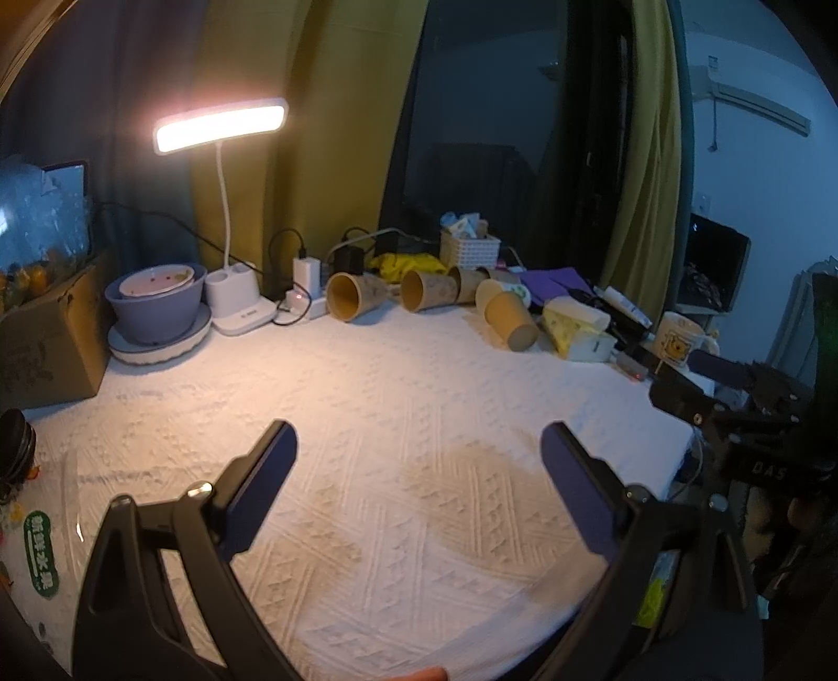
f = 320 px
Viewed from the camera, which direction does the plain brown paper cup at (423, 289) move if it trades places with the desk lamp: right or left?
=> left
Seen from the camera, which direction should I sweep my arm to get from the desk lamp over to the plain brown paper cup: left or right?
=> right
